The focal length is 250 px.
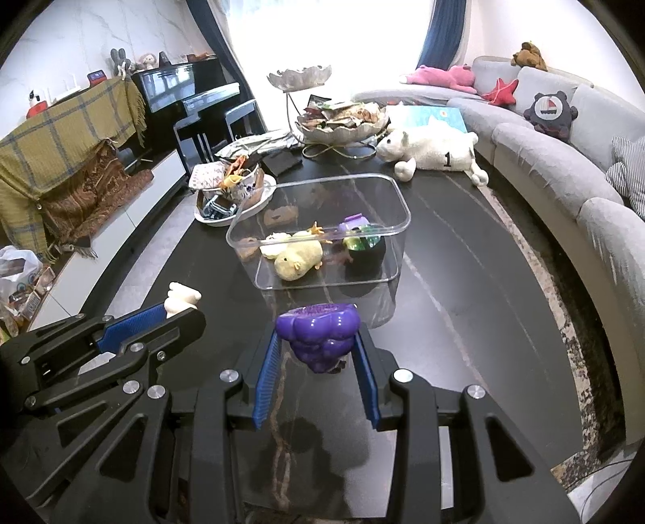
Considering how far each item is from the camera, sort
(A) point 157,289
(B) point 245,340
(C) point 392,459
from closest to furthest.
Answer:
(C) point 392,459, (B) point 245,340, (A) point 157,289

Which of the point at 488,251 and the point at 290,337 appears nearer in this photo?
the point at 290,337

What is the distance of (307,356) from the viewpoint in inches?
4.12

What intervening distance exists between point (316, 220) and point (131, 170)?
1.692m

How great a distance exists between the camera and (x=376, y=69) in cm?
201.5

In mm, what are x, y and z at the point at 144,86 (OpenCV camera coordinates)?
(-1245, -1283, 1115)

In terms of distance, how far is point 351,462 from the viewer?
0.602ft

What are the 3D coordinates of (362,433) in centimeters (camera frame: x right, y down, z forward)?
(4.8, 17.3, 20.4)

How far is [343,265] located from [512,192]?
1.309m

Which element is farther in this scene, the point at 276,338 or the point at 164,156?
the point at 164,156

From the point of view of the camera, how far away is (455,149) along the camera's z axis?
1.639 ft

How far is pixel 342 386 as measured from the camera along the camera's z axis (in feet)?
0.808

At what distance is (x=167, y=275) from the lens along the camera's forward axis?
0.435 m

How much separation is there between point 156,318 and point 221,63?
10.158 ft

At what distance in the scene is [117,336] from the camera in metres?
0.099

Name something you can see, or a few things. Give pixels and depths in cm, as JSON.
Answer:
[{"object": "purple grape toy", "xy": [318, 329], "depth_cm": 9.9}]

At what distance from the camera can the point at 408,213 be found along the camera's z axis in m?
0.285

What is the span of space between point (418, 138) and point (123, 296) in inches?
58.75
